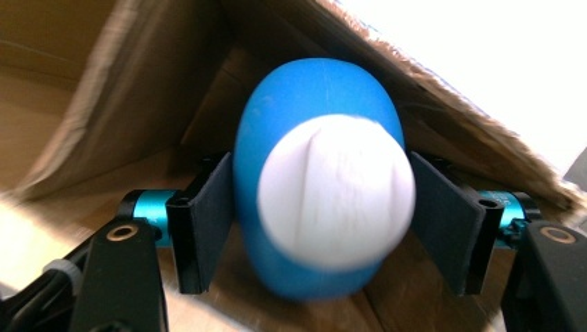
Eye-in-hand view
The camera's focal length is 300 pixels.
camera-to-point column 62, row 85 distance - 20 cm
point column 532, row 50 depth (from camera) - 25 cm
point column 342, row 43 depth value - 9 cm
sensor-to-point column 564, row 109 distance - 26 cm
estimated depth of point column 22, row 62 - 17 cm
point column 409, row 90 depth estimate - 8 cm
